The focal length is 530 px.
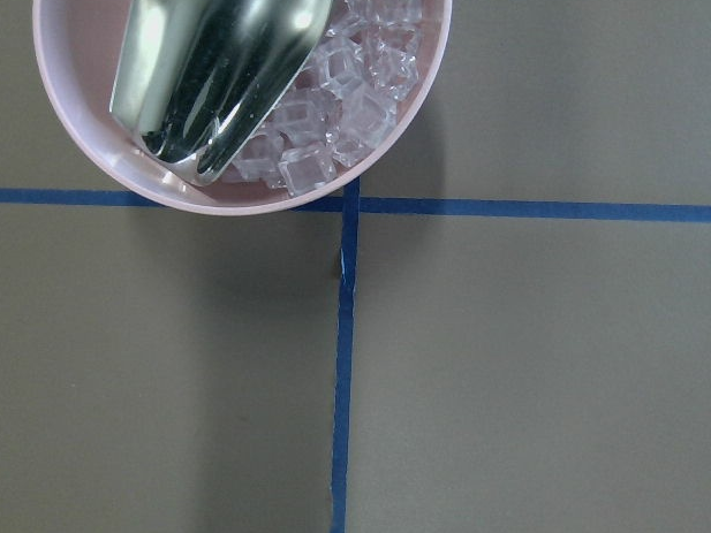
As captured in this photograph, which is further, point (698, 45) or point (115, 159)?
point (698, 45)

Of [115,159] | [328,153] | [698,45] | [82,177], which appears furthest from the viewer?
[82,177]

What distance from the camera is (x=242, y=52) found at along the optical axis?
26.6cm

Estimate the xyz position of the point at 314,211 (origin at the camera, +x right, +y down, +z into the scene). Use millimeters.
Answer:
(-27, -35, 341)

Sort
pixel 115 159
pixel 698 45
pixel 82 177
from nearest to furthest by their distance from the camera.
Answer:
pixel 115 159 < pixel 698 45 < pixel 82 177

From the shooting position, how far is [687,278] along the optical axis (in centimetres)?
31.8

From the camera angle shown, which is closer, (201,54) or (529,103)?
(201,54)

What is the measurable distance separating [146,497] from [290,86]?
0.903 ft

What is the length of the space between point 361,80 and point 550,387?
0.214 m

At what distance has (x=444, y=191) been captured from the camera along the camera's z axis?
33.3 centimetres

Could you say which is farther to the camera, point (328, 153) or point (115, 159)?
point (328, 153)

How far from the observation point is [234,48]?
10.50 inches

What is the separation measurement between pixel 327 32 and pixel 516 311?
7.73 inches

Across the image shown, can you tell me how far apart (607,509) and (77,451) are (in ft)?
1.115

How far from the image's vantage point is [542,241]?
1.072 ft

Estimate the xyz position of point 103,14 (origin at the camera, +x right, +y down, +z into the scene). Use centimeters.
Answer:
(-13.9, -13.9, 29.4)

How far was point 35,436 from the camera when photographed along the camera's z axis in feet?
1.174

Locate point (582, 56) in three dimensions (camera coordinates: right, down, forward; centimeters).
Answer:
(14.0, -12.9, 32.6)

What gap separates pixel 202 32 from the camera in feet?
0.877

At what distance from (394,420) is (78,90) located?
25.7cm

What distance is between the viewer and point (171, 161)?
0.284 metres

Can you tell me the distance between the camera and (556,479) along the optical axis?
0.324 m

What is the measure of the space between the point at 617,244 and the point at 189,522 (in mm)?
322
